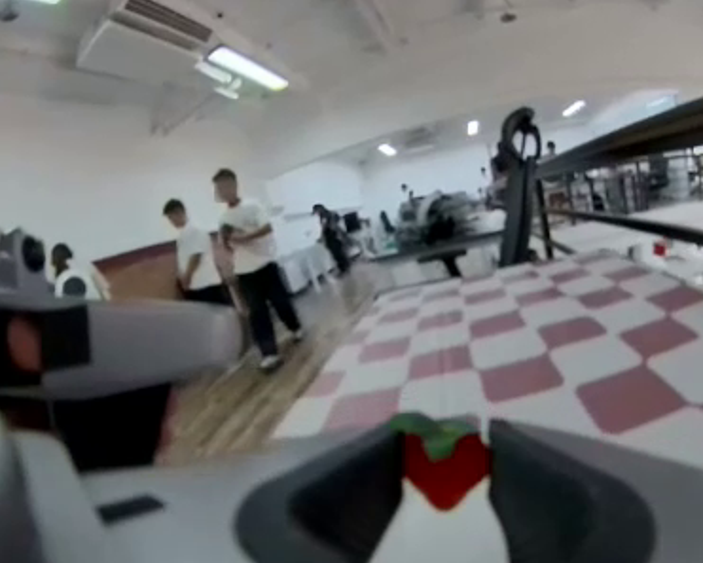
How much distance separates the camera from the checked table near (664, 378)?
~0.148 m
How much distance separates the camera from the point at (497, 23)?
~3.010 m
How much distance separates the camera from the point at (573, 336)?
~0.271 m
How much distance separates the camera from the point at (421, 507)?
~0.175 m
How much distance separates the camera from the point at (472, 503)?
~0.158 m
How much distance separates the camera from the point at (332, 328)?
~3.374 m
